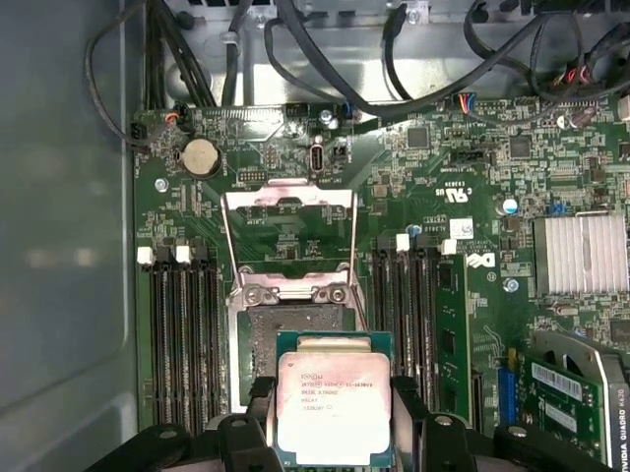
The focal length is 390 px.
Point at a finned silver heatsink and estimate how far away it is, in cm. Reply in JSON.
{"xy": [581, 250], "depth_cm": 20.8}
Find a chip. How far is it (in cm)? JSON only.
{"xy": [416, 135], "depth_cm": 22.2}
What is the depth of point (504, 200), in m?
0.220
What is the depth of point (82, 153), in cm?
17.8
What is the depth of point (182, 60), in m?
0.233
